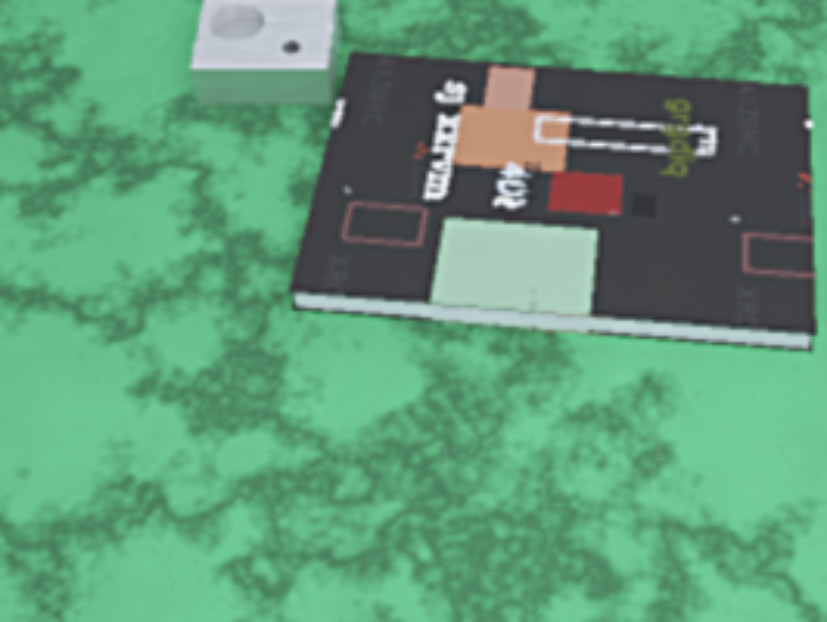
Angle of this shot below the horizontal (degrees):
51
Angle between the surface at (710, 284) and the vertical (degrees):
90
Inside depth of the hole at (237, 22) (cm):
0.8
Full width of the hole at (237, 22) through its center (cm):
2.6
